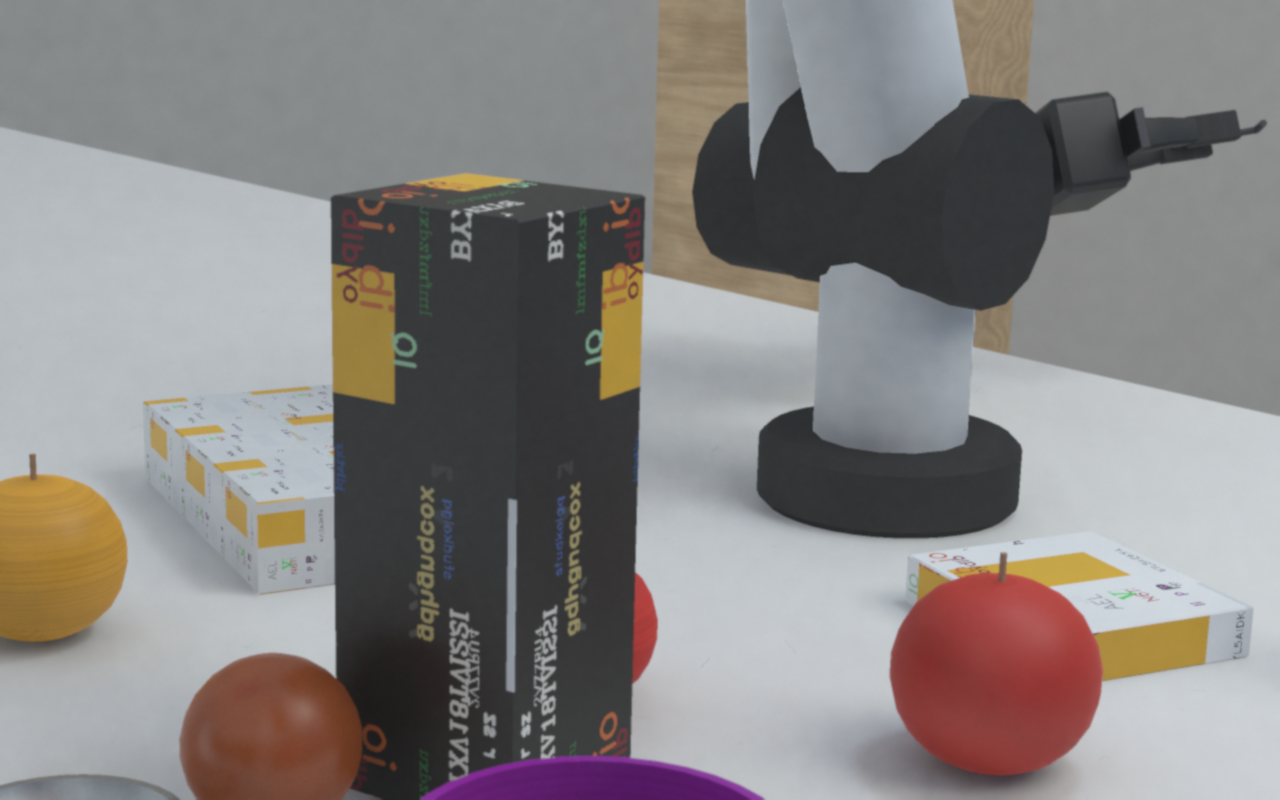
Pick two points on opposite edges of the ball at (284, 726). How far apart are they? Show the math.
True size ≈ 5.4 cm
Opposite edges: (182, 726), (360, 726)
Size in the image = 360 − 182 = 178 px
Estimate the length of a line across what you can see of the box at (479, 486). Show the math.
True size ≈ 9.8 cm
Opposite edges: (334, 486), (637, 486)
Size in the image = 637 − 334 = 303 px
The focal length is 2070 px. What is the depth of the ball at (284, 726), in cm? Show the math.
Depth = focal length × true size / size in the image = 2070 × 5.4 / 178 = 62.8 cm
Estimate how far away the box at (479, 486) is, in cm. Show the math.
Depth = focal length × true size / size in the image = 2070 × 9.8 / 303 = 67.0 cm
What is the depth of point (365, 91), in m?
3.78
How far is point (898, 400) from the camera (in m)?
0.98
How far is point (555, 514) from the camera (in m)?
0.64
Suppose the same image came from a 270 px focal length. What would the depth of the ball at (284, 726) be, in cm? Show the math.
Depth = focal length × true size / size in the image = 270 × 5.4 / 178 = 8.2 cm
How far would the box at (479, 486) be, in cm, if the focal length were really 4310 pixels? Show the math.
Depth = focal length × true size / size in the image = 4310 × 9.8 / 303 = 139.4 cm
